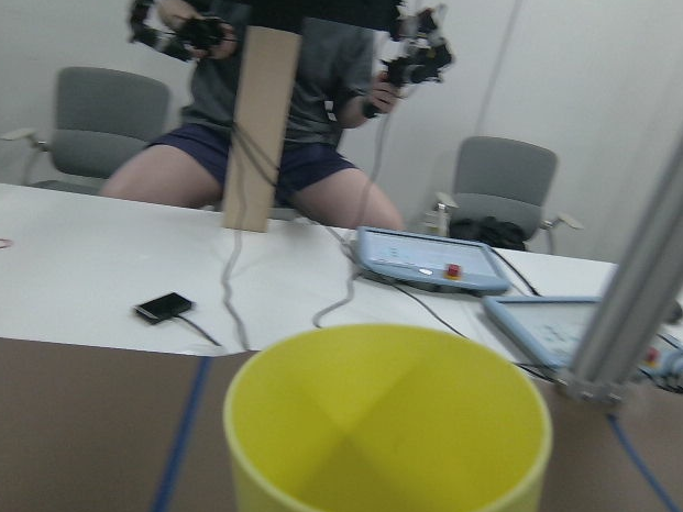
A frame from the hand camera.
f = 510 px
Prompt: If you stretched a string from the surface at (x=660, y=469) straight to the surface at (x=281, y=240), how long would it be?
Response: 677mm

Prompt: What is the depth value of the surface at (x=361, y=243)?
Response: 941mm

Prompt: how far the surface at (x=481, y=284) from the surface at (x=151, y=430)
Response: 626mm

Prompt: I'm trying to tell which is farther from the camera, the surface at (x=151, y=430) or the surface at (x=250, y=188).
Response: the surface at (x=250, y=188)

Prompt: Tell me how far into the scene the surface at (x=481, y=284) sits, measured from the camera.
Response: 891mm

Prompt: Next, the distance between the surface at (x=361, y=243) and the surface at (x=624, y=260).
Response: 499mm

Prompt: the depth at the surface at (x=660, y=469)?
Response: 460mm

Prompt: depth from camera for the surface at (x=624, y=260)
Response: 506mm

